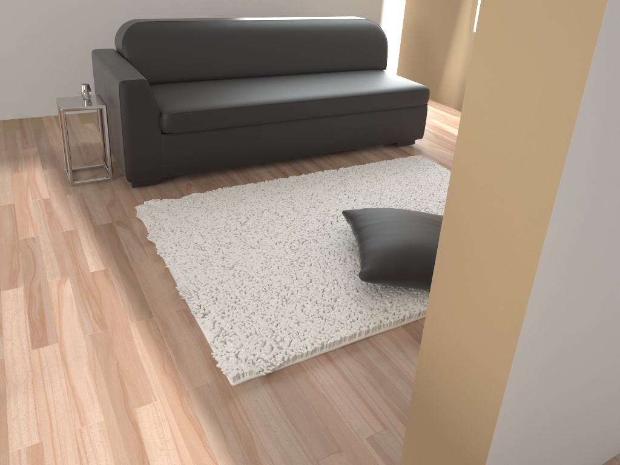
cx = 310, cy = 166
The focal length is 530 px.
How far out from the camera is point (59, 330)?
1.98 metres

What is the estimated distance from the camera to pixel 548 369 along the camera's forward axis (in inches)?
46.2

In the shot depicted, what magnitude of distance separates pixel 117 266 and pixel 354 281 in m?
1.05

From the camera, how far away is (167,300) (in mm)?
2182

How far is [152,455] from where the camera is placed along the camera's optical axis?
1.53 meters

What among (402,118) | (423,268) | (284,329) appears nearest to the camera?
(284,329)

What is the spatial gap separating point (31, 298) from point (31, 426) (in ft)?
2.19

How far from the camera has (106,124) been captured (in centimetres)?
306

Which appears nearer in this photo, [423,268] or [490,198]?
[490,198]

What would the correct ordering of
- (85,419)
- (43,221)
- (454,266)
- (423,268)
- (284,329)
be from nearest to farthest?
(454,266) → (85,419) → (284,329) → (423,268) → (43,221)

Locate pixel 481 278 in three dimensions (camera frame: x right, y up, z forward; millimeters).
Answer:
(362, -236, 1123)

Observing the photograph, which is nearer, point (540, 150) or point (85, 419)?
point (540, 150)

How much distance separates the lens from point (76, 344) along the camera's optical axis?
1.92m

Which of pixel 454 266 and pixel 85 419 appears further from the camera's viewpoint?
pixel 85 419

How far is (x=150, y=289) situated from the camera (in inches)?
88.1

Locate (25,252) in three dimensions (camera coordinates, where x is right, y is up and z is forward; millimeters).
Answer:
(-1303, -392, 2442)

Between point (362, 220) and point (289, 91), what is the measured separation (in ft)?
4.28

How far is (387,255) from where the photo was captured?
2.24 metres

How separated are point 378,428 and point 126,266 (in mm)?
1318

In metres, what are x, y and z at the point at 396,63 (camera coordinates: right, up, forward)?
(0.93, 1.11, 5.75)

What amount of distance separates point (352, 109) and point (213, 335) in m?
2.04

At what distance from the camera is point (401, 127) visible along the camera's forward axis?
12.9ft

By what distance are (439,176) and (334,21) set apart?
1550 mm
